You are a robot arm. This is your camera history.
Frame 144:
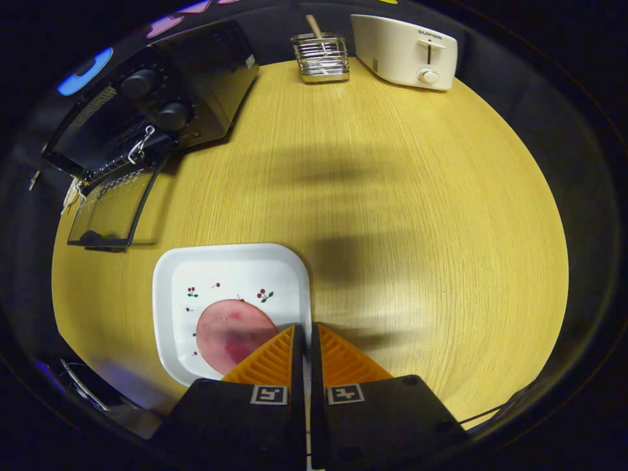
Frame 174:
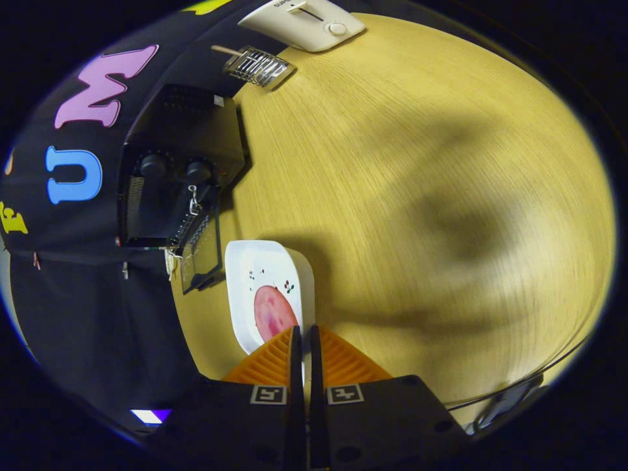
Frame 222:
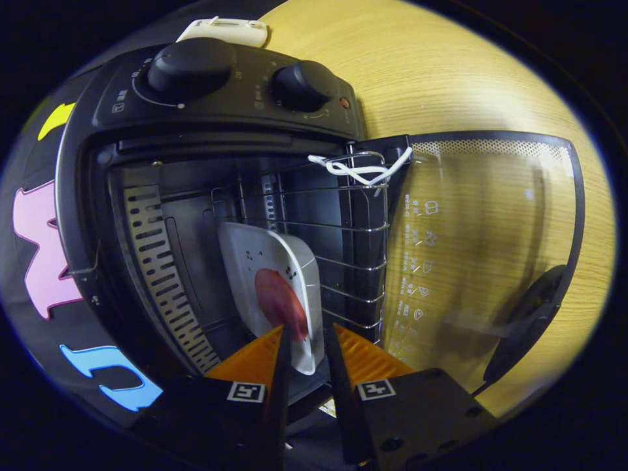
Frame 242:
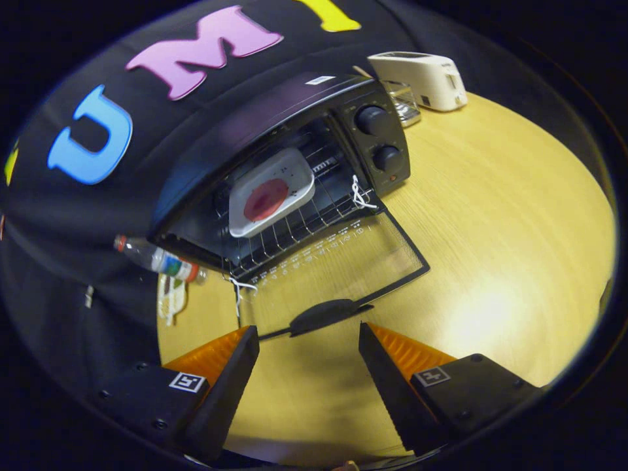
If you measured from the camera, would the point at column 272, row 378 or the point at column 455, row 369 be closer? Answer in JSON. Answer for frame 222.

{"answer": "point at column 272, row 378"}

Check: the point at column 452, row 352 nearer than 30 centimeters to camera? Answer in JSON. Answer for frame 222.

{"answer": true}

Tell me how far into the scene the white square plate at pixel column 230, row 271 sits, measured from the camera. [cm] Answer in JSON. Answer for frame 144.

{"answer_cm": 17.1}

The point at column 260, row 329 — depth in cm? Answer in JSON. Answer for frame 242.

{"answer_cm": 26.8}

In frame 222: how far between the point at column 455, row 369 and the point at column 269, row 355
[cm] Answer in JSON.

{"answer_cm": 17.2}

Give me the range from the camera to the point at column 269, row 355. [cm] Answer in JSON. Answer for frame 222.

{"answer_cm": 9.2}

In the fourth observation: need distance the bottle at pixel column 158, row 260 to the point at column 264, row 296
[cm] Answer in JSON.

{"answer_cm": 22.2}

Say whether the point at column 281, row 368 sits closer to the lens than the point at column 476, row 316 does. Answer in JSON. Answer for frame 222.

{"answer": true}

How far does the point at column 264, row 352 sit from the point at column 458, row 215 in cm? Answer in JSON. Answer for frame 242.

{"answer_cm": 35.3}

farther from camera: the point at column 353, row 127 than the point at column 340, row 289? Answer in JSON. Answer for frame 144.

{"answer": true}

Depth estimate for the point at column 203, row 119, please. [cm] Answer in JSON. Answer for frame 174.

{"answer_cm": 24.3}

